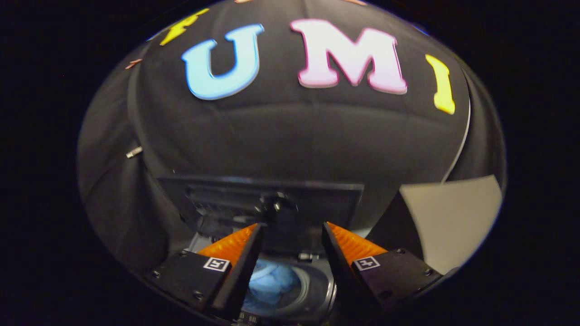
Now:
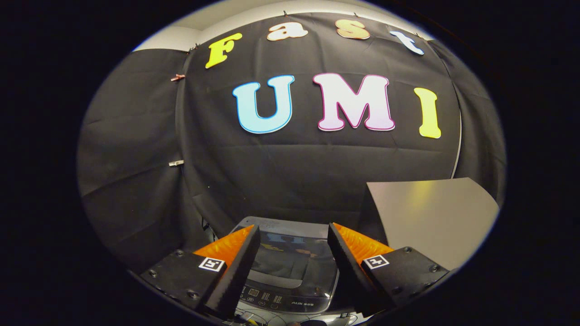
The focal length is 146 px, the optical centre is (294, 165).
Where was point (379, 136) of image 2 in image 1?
[388, 98]
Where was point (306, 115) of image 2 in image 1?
[281, 68]
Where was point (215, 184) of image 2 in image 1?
[177, 170]
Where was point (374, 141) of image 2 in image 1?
[381, 103]
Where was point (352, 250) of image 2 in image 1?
on the gripper
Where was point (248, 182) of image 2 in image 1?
[210, 163]
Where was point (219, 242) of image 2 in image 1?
on the gripper
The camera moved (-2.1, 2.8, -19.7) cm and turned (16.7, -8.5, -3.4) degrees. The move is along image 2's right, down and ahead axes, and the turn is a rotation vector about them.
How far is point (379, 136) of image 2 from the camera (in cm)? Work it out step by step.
In image 1: (388, 98)
Lens distortion: too large to triangulate
Depth ≈ 54.9 cm
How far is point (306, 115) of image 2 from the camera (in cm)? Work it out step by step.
In image 1: (281, 68)
Lens distortion: too large to triangulate
Depth ≈ 59.9 cm
